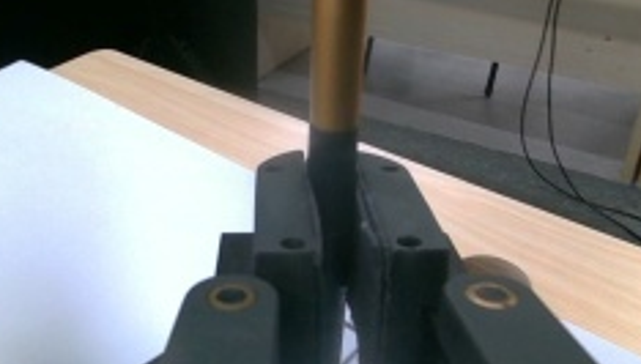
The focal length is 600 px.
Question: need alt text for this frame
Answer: Robot gripper holding a gold and dark rod over a wooden table.

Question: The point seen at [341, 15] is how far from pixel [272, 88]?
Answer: Close to 6.3 feet.

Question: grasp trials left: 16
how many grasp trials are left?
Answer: There are 16 grasp trials left.

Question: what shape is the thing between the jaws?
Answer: It's a long, straight cylinder.

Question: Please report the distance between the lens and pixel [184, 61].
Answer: 5.4 feet.

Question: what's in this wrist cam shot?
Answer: A dark gripper is holding an upright rod with a gold upper part and a dark lower part, above a light wood table with a white sheet on it.

